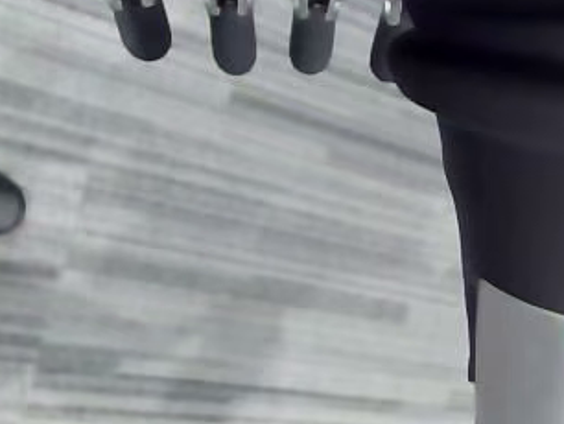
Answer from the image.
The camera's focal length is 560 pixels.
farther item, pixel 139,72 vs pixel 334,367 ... Pixel 334,367
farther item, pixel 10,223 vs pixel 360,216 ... Pixel 360,216
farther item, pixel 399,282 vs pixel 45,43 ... Pixel 399,282
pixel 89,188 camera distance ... 63.0 centimetres
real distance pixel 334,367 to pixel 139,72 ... 47.6 centimetres
